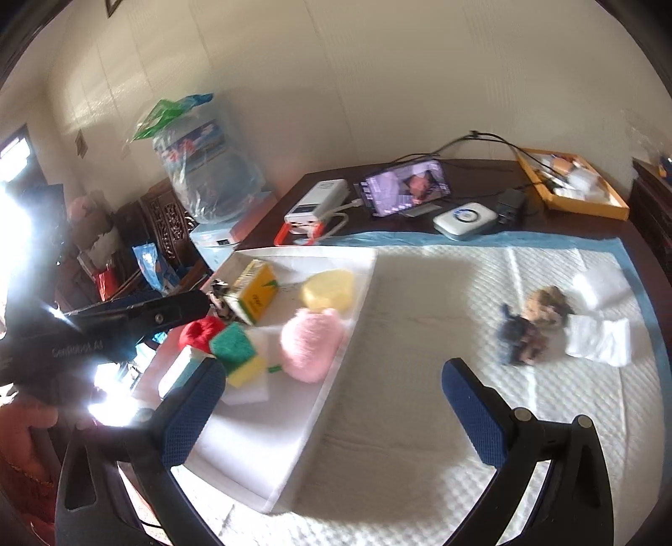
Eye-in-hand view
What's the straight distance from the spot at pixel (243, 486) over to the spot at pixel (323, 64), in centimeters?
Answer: ~86.2 cm
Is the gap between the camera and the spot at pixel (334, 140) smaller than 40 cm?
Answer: no
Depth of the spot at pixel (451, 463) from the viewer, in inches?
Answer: ~6.0 in
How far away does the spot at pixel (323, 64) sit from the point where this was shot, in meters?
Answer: ~0.520 m
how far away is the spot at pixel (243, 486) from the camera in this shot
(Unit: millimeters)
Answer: ~177 mm
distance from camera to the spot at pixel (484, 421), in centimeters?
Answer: ~6.7 cm
